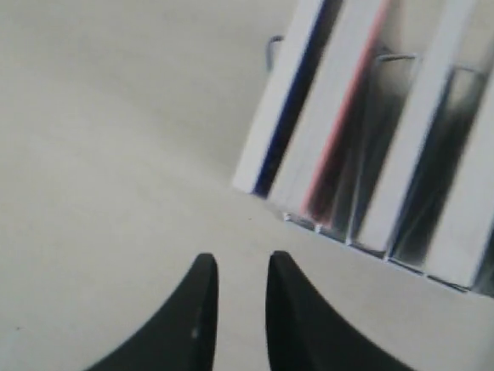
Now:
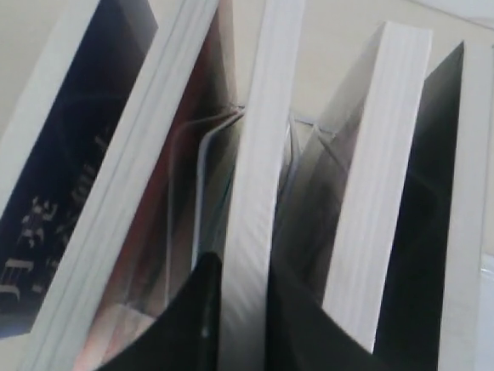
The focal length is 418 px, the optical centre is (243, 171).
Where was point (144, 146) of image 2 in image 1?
[339, 61]
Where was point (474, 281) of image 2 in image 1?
out of view
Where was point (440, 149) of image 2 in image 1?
out of view
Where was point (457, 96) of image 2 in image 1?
out of view
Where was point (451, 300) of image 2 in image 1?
out of view
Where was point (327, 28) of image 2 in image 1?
out of view
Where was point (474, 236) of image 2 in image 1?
out of view
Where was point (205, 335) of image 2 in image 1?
on the gripper
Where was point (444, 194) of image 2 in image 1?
out of view
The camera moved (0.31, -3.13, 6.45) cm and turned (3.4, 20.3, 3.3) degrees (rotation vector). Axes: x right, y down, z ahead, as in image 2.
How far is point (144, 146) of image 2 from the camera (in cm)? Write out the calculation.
In image 1: (339, 61)
Lens distortion: small
With the camera's turn undone = (339, 61) rotated by (-3.4, -20.3, -3.3) degrees = (183, 88)
Shift in y = 88 - 146 = -58 px
Pixels from centre = 88 - 171 = -83 px
Depth = (focal length * move down - pixels from centre * move ahead) / shift = (418 * (-3.13) - (-83) * 6.45) / (-58) = (-1308.34 - (-535.35)) / (-58) = -772.99 / (-58) = 13.3 cm
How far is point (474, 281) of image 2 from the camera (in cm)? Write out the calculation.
In image 1: out of view, so can't triangulate
Depth ≈ 13.0 cm
